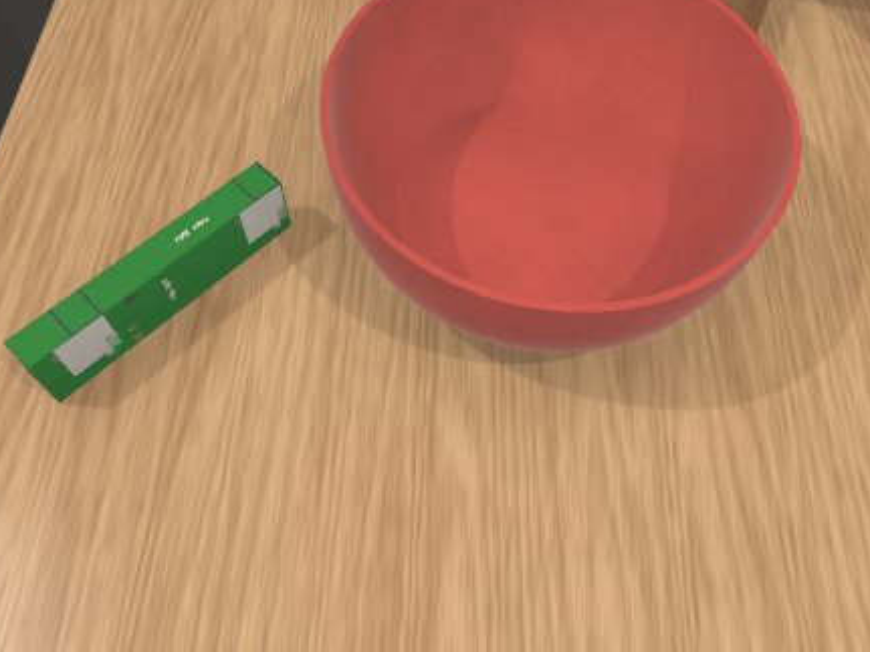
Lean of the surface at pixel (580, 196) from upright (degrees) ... 90
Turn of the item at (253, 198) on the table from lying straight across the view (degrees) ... 46
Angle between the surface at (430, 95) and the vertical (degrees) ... 34
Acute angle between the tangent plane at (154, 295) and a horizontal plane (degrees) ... 90
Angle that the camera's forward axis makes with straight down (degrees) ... 27
